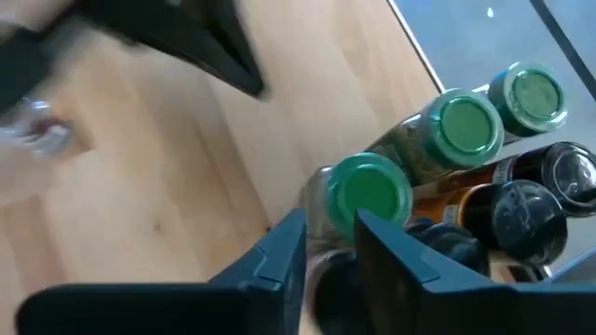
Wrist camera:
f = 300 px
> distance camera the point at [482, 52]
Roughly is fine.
136 cm
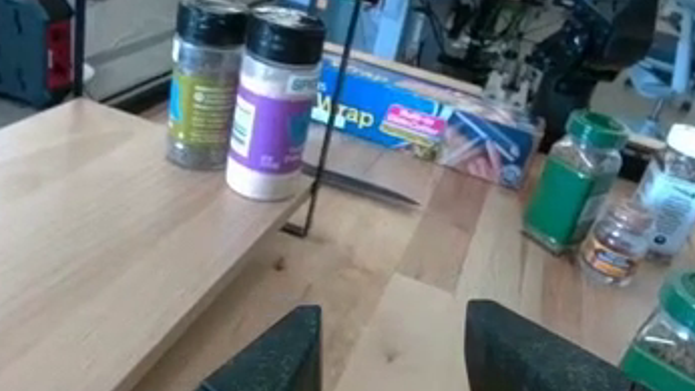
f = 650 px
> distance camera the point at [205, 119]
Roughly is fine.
42 cm
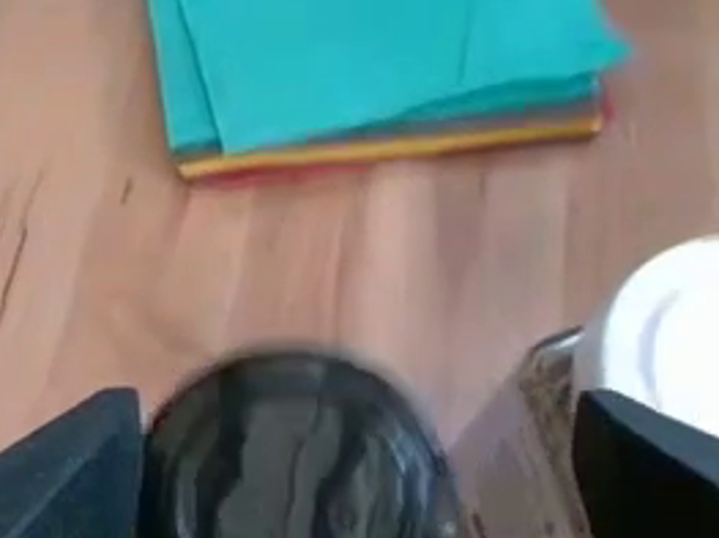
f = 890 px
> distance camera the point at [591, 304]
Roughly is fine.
25 cm
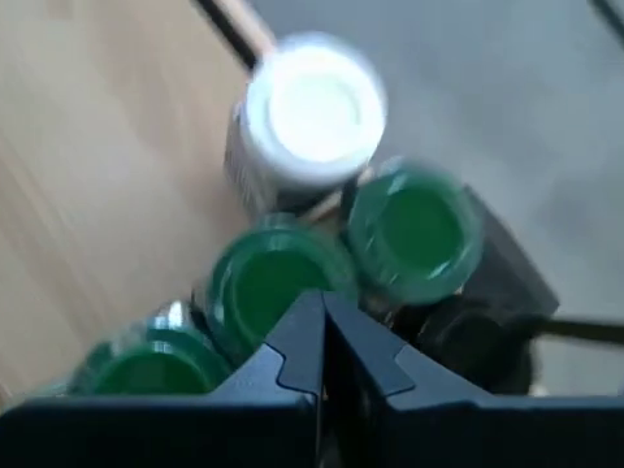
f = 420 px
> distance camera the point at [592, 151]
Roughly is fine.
136 cm
